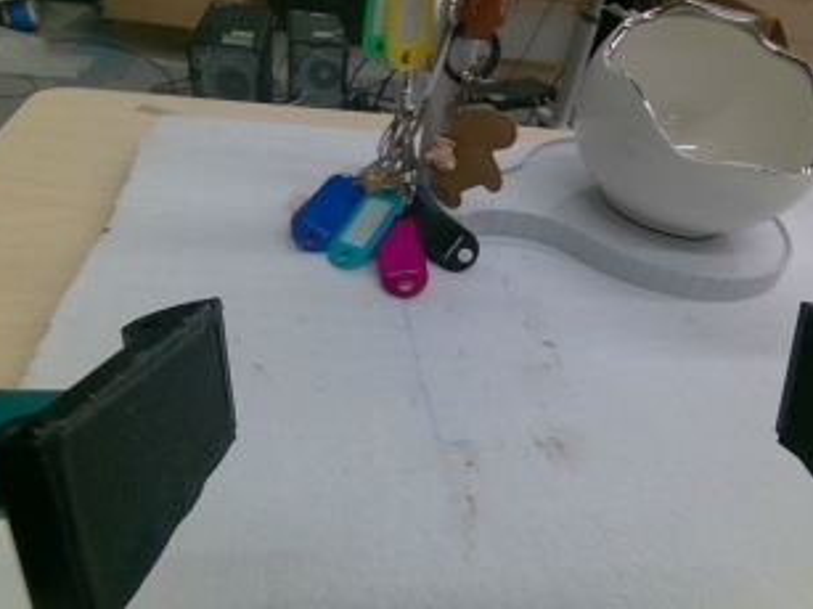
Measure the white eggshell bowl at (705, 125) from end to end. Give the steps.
Actual size ≈ 12.6 cm
Edge pixels: (601, 46), (792, 202)
Size in pixels = √((792 - 601)² + (202 - 46)²) = 247 px
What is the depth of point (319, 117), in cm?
45.0
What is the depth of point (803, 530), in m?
0.20
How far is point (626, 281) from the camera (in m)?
0.30
